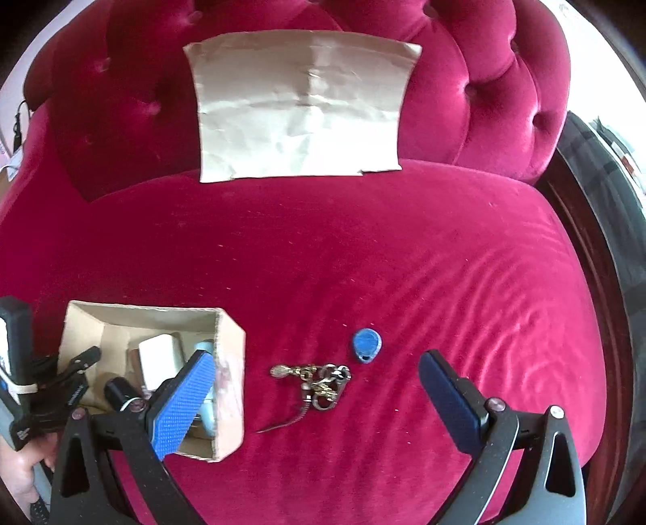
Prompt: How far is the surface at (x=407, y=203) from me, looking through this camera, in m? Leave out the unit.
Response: 0.307

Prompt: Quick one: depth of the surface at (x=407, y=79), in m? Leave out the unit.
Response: 0.252

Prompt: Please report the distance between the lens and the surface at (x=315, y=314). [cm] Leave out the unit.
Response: 24.2

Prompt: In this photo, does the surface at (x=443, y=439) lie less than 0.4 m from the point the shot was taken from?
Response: yes

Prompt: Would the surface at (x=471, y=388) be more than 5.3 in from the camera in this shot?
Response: no

